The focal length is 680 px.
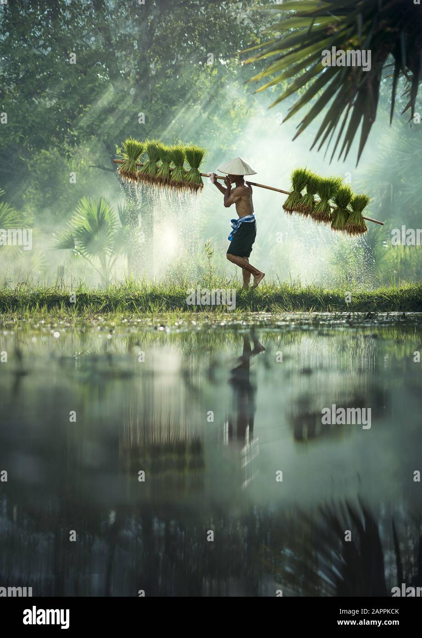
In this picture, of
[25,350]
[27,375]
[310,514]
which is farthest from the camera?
[25,350]

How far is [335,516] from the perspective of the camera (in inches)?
94.0

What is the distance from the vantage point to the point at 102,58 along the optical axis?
2306cm

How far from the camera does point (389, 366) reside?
230 inches

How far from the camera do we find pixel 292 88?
5.86 meters

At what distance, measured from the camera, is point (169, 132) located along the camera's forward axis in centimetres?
2514

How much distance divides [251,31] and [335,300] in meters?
13.9

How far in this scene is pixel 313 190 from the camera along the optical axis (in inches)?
446

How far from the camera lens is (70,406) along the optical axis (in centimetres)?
423

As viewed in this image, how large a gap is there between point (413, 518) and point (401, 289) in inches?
478

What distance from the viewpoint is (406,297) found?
13.1 meters

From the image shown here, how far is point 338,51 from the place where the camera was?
6074 millimetres

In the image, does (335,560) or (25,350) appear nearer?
(335,560)

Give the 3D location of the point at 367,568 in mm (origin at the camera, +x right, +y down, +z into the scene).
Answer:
(464, 740, 2016)

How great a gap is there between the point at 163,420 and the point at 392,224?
90.1 ft

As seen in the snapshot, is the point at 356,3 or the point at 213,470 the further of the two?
the point at 356,3

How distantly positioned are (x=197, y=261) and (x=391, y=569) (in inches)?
863

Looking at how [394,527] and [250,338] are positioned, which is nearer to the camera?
[394,527]

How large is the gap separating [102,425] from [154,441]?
0.43 meters

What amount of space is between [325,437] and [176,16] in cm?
2311

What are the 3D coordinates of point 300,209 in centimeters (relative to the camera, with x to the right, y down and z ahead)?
(148, -183, 1130)

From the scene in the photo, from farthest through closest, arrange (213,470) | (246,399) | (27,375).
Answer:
(27,375), (246,399), (213,470)

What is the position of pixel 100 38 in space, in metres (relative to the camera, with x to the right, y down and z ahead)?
(-3.91, -9.88, 23.95)
